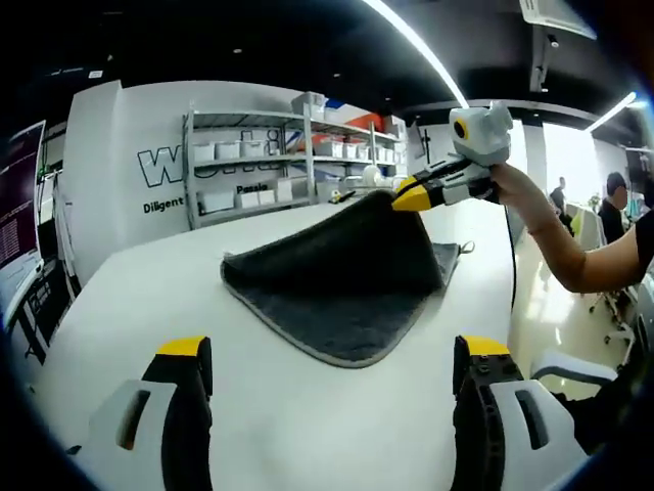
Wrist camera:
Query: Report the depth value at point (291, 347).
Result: ~20 centimetres
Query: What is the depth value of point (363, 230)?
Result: ~29 centimetres
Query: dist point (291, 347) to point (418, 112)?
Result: ~628 centimetres
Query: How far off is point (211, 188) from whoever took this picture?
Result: ~237 centimetres
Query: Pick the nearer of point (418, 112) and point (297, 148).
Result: point (297, 148)
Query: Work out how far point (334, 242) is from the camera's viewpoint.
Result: ~30 centimetres
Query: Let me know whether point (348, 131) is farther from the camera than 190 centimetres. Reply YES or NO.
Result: YES
